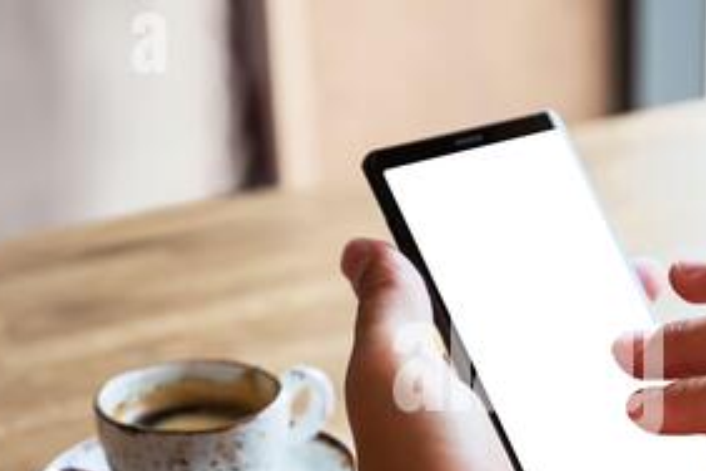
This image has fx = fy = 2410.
Operator: How far does the smartphone lie from the point of view of this shot?
Robot: 87.3 cm
Operator: How far does the white coffee cup lie from the point of view of this shot?
Robot: 89.3 cm
Operator: How far does point 697,244 lie from the point of view of this shot?
Robot: 120.2 cm
Operator: How far does point 702,462 lie from the point of view of this shot?
Robot: 88.6 cm
